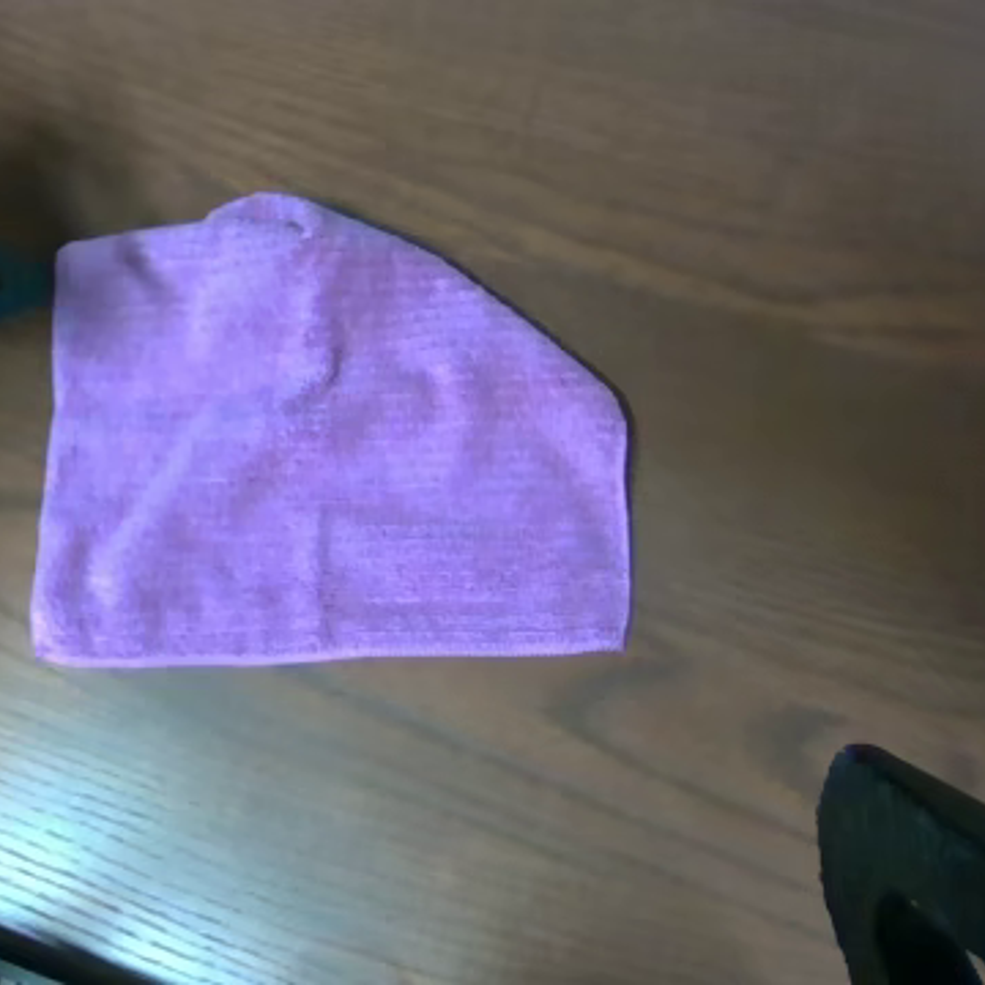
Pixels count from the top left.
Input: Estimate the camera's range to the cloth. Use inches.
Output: 17.3 inches.
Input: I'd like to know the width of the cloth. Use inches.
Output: 11.2 inches.
